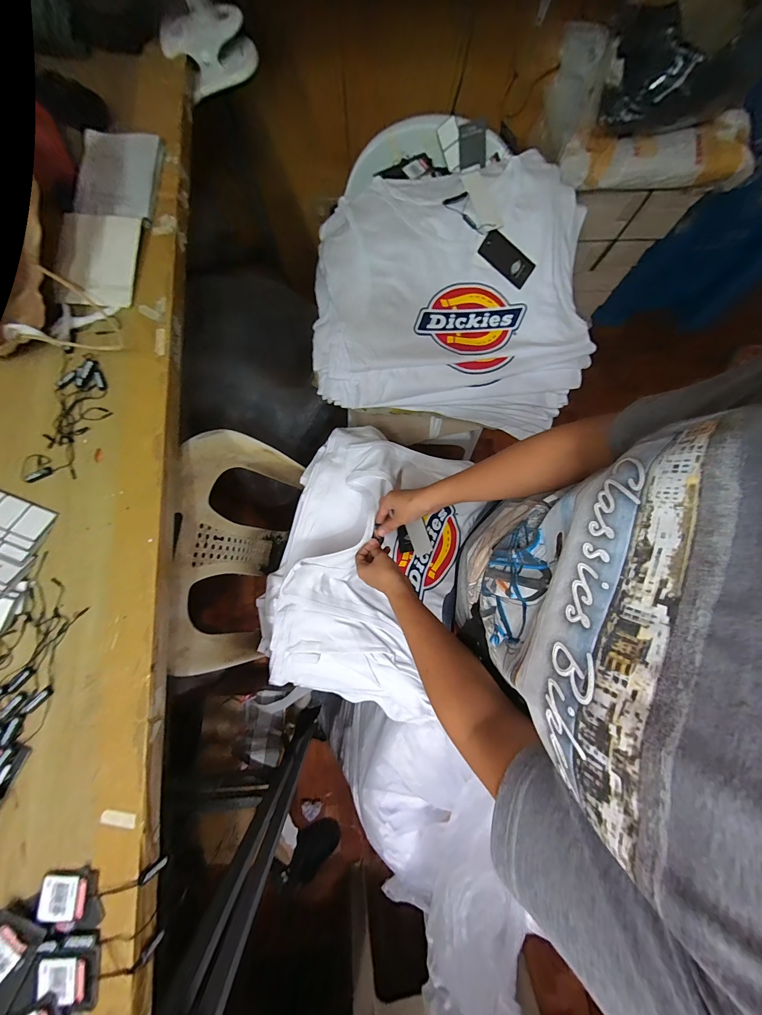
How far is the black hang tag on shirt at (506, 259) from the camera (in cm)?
61.6
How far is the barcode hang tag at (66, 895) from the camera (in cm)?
31.1
